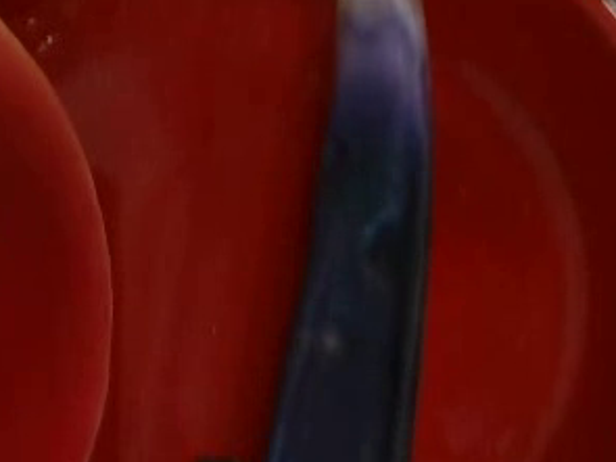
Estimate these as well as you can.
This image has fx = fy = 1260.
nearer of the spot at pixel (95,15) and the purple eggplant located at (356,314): The purple eggplant located at (356,314)
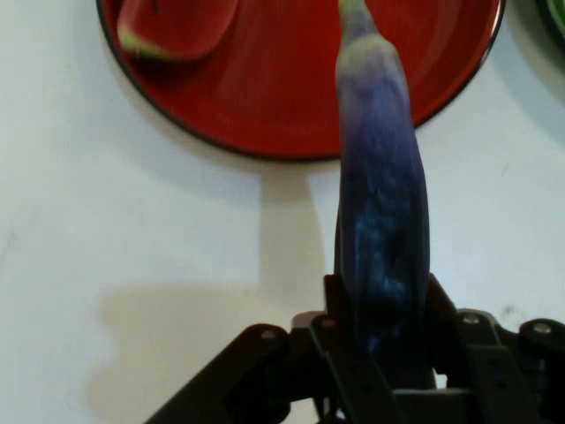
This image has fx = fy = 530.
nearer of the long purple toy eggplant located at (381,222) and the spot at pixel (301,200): The long purple toy eggplant located at (381,222)
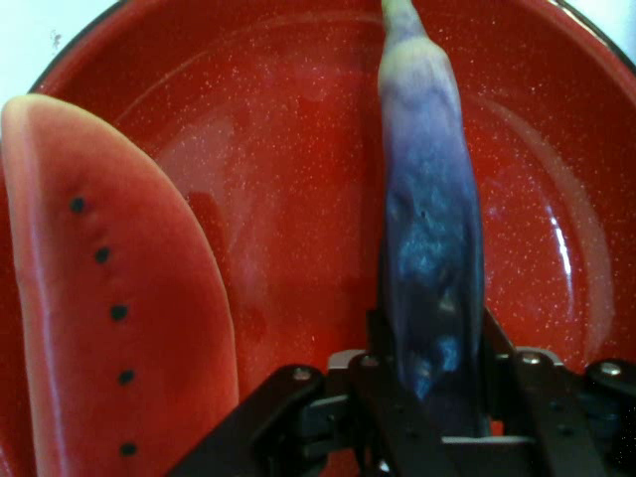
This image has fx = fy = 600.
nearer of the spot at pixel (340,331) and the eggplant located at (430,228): The eggplant located at (430,228)
